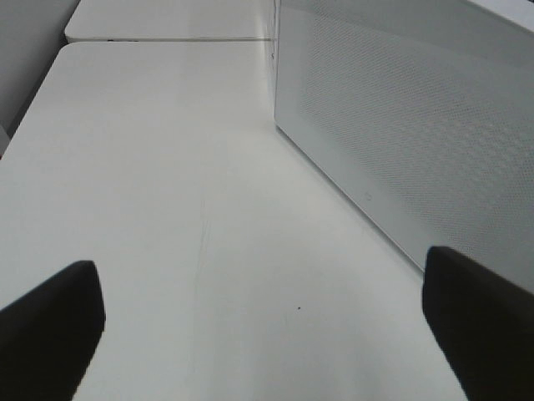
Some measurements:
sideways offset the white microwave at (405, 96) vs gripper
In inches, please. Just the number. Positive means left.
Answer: -4.5
